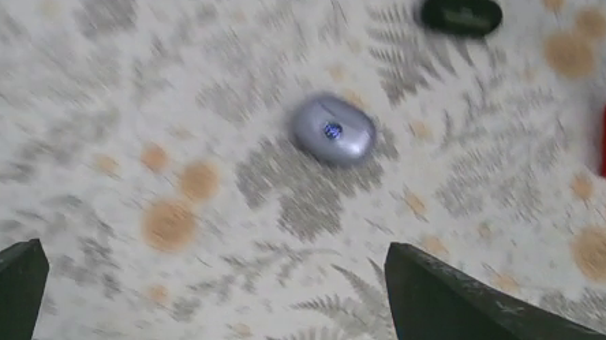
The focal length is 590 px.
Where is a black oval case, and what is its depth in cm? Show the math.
Position in the image: (464, 15)
Edges: (421, 7), (501, 21)
Apparent size = √((501 - 421)² + (21 - 7)²) = 81 px
Actual size ≈ 6.6 cm
Distance from the camera = focal length × actual size / apparent size = 590 × 6.6 / 81 = 48.1 cm
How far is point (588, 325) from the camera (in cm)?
42.5
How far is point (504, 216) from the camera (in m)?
0.449
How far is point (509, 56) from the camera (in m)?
0.493
